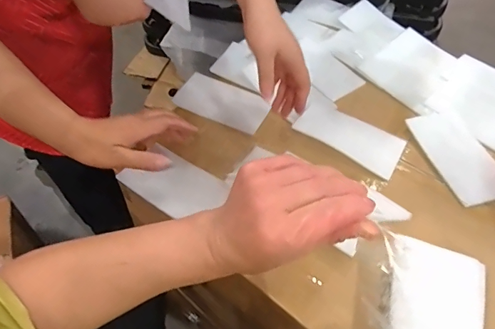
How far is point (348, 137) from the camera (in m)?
0.555
